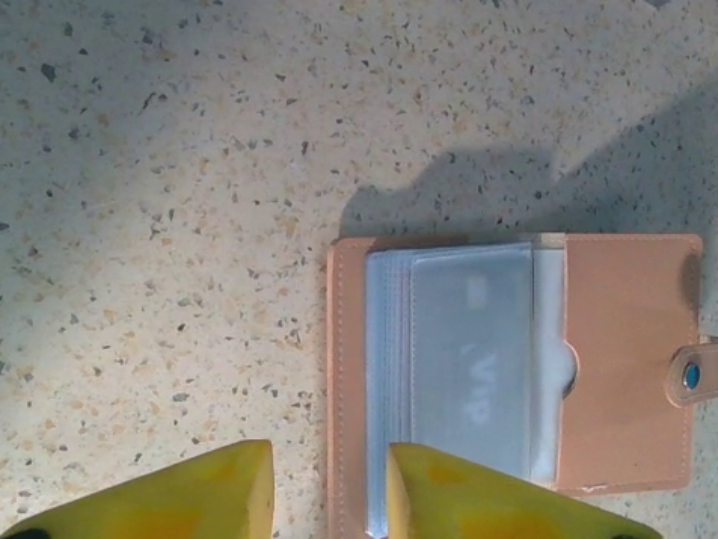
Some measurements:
Operator: distance camera pixel (552,307)
Use cm.
Robot: 22.8
Operator: Give me the range from the camera to pixel (675,139). Use cm.
Robot: 28.2
Operator: Tell which is farther away: pixel (193,228) or the grey card at pixel (472,364).
Robot: grey card at pixel (472,364)
Operator: Which is nearest the camera out of pixel (287,500) and pixel (498,150)?
Robot: pixel (287,500)
Operator: Report the point-to-point distance between the grey card at pixel (472,364) and pixel (552,307). Use cm.
Robot: 4.6
Operator: I want to know how far pixel (466,97) is from the camera. Use cm.
Robot: 21.2
Operator: Could you estimate how far pixel (460,175) is from the camera? Use cm.
Robot: 21.4
Operator: Distance between pixel (675,139) and pixel (193,228) please
Use cm.
Robot: 23.3
